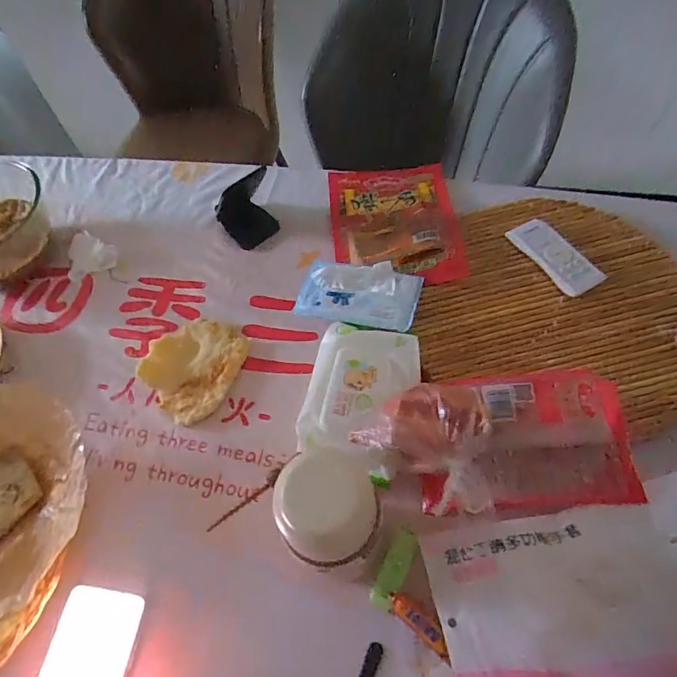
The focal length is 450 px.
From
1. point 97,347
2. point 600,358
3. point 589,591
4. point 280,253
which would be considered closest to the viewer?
point 589,591

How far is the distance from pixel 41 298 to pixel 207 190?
0.289 m

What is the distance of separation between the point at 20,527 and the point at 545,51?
3.532 ft

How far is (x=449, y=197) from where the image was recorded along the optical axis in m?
0.688

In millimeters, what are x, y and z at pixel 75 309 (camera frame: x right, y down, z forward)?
(-359, -40, 615)

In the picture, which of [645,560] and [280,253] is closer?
[645,560]

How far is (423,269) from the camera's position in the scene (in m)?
0.596

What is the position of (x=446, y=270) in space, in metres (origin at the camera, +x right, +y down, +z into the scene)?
(0.143, -0.090, 0.597)

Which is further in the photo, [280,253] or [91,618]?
[280,253]

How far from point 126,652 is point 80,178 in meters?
0.716

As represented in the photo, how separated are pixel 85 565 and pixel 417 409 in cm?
37.0

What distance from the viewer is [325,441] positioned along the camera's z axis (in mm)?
448

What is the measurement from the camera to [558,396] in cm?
47.8

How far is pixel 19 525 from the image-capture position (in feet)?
1.524

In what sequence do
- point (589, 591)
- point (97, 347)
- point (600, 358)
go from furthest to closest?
1. point (97, 347)
2. point (600, 358)
3. point (589, 591)

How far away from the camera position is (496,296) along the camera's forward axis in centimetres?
58.1

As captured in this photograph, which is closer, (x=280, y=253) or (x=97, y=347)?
(x=97, y=347)

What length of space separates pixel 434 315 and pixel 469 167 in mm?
547

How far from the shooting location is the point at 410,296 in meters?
0.568

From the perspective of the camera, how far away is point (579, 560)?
397 millimetres

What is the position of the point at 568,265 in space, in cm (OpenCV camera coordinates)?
(29.4, -9.3, 57.7)

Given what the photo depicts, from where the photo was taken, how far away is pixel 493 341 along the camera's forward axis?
549 millimetres

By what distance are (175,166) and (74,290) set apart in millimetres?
269
